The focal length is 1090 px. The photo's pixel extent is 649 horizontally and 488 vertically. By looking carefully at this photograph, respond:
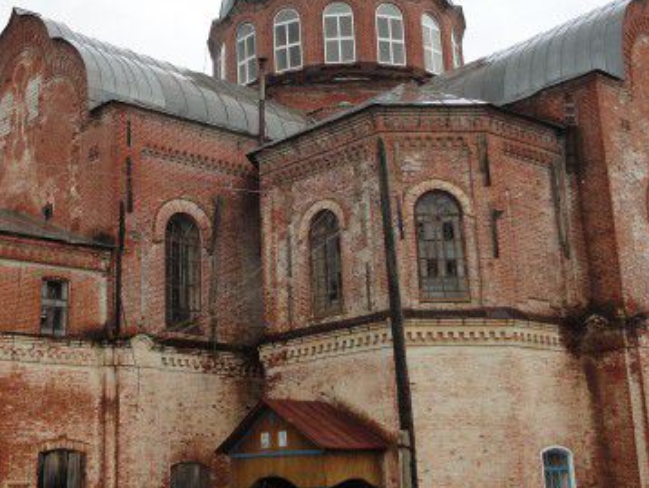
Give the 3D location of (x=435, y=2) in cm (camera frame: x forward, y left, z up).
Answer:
(3200, -323, 705)

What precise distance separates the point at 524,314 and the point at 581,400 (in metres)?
2.08

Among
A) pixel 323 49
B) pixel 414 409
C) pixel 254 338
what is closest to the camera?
pixel 414 409

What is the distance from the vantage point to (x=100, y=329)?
22.1 metres

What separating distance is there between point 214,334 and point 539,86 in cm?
894

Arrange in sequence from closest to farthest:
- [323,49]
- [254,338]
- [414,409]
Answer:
[414,409], [254,338], [323,49]

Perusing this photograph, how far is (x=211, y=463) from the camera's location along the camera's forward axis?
22.9m

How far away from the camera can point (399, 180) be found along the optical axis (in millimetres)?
21438

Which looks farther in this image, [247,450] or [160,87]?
[160,87]

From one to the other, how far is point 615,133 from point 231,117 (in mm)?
8651

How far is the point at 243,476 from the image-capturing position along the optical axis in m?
20.3

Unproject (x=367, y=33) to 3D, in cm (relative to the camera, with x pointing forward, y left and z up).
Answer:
(3083, -119, 594)

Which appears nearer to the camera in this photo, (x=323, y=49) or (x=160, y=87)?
(x=160, y=87)

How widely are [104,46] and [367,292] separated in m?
9.26

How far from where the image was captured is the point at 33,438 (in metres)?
20.6

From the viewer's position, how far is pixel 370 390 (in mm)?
20883

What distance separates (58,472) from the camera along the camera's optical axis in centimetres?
2093

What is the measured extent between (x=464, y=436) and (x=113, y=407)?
6.84 metres

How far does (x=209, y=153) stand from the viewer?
2447 centimetres

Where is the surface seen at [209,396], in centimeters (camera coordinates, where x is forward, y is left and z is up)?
(2312, 244, -318)

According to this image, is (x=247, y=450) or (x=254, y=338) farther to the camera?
(x=254, y=338)

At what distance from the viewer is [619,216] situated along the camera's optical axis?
22.3 metres

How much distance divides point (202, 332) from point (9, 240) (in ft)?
15.4
